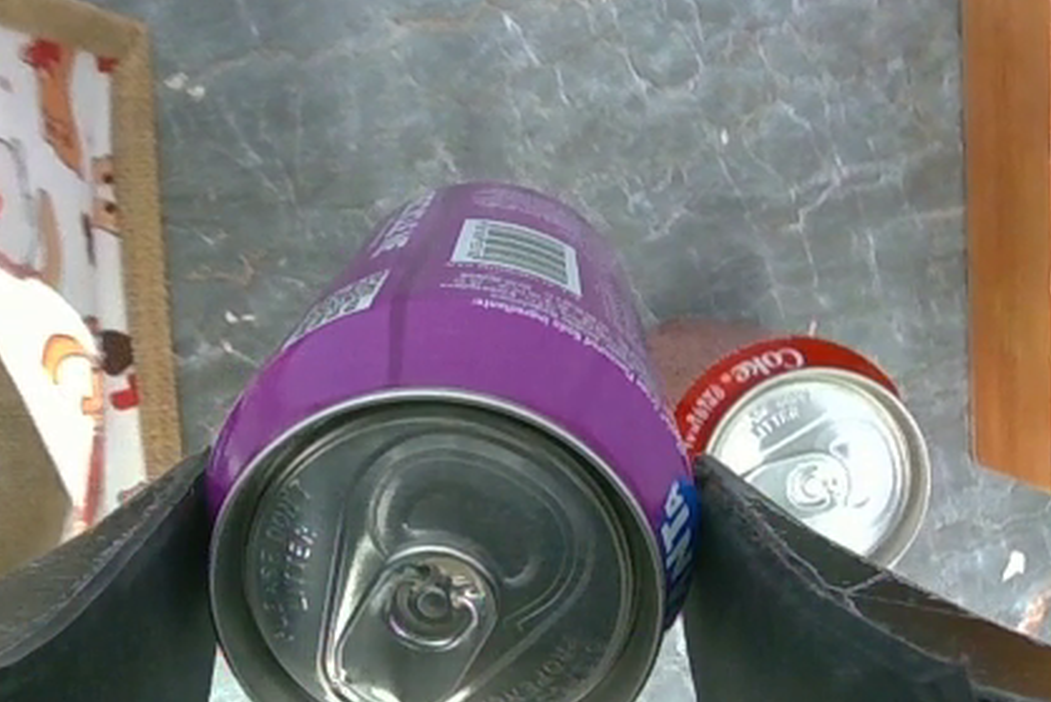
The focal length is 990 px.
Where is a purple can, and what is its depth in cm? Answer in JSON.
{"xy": [453, 527], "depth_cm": 11.4}
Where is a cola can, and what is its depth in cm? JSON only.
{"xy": [823, 446], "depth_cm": 22.4}
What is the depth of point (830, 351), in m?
0.230
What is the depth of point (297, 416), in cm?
11.2
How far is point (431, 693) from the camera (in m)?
0.119
